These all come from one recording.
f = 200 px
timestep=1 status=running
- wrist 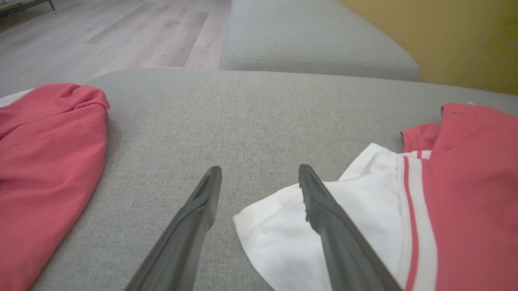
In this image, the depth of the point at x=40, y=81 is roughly 36 in.
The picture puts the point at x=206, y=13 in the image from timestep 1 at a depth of 75 in.
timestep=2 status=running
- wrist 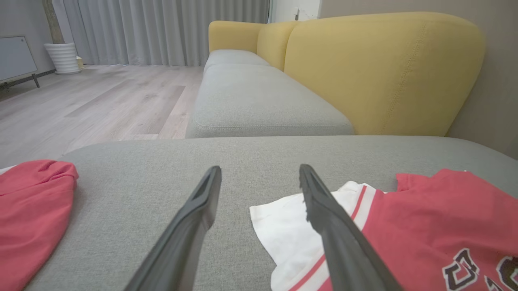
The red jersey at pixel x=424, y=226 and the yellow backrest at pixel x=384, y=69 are 22 in apart.
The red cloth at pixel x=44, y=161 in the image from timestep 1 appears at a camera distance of 6 in.
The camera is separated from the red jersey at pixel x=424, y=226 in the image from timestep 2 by 8 in.
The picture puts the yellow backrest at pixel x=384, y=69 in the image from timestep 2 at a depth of 23 in.
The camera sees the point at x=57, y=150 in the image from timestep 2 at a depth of 39 in.
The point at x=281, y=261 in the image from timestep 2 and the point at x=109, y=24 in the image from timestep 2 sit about 163 in from each other.
